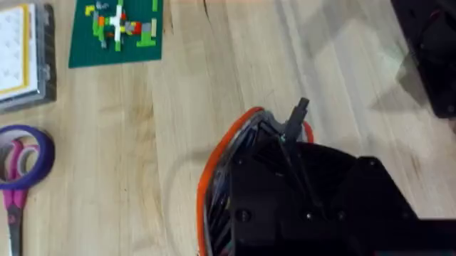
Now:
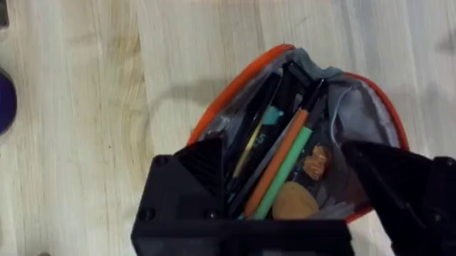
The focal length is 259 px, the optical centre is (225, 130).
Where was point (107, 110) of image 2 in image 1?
[125, 161]
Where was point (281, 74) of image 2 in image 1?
[256, 129]
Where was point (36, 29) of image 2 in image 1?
[76, 102]
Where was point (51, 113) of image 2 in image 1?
[81, 164]
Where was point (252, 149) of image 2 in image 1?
hidden
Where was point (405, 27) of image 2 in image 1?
[345, 95]
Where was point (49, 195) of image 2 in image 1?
[72, 232]
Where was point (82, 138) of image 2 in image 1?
[104, 183]
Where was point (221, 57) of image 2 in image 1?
[213, 118]
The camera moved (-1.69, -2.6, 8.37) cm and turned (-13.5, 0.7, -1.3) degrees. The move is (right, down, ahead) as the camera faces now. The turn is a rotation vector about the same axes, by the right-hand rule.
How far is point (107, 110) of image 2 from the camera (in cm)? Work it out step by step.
In image 1: (125, 161)
Lens distortion: small
With the camera's turn undone = (125, 161) rotated by (13.5, -0.7, 1.3) degrees = (121, 97)
Disparity in x = 121 − 107 = 14 px
Pixels from centre = 121 − 225 = -104 px
Depth = (focal length × move right − pixels from centre × move ahead) / disparity = (259 × (-1.69) − (-104) × 8.37) / 14 = (-437.71 − (-870.48)) / 14 = 432.77 / 14 = 30.9 cm
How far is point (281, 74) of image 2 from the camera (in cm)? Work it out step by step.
In image 1: (256, 129)
Lens distortion: small
With the camera's turn undone = (256, 129) rotated by (13.5, -0.7, 1.3) degrees = (254, 68)
Disparity in x = 254 − 281 = -27 px
Pixels from centre = 254 − 225 = 29 px
Depth = (focal length × move right − pixels from centre × move ahead) / disparity = (259 × (-1.69) − 29 × 8.37) / (-27) = (-437.71 − 242.73) / (-27) = -680.44 / (-27) = 25.2 cm
